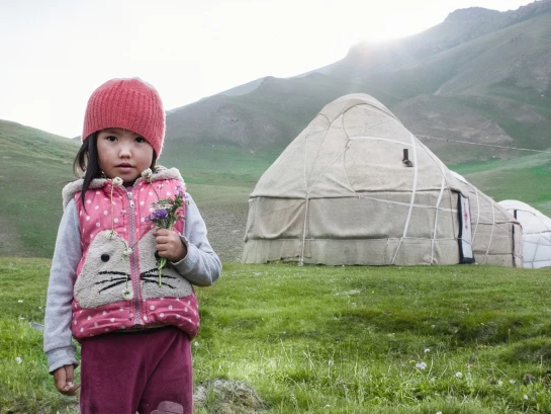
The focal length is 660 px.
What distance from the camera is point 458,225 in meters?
18.7

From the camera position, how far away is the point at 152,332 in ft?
9.22

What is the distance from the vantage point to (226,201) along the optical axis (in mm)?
50138

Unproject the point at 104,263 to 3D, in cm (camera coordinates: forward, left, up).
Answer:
(280, 73, -24)

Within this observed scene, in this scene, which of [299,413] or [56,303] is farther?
[299,413]

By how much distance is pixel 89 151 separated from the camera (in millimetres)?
3058

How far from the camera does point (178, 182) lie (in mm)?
3031

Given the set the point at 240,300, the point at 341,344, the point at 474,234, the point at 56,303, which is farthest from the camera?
the point at 474,234

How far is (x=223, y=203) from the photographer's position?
1930 inches

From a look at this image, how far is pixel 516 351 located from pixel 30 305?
617cm

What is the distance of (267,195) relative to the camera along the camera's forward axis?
19095 mm

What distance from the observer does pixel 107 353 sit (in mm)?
2721

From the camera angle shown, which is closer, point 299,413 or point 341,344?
point 299,413

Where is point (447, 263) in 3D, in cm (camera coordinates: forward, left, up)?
(1798, -472, -155)

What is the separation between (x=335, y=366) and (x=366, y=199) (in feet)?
40.3

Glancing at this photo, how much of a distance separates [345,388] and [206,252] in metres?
2.07

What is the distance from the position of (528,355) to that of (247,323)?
3686mm

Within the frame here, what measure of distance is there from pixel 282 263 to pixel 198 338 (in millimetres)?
11074

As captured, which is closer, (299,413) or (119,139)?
(119,139)

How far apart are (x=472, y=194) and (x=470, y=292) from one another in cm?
1112

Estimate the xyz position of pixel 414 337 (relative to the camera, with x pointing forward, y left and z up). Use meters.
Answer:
(7.44, -1.57, -1.48)

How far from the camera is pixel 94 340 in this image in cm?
276

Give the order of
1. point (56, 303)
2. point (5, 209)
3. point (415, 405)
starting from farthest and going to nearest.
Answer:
point (5, 209) → point (415, 405) → point (56, 303)
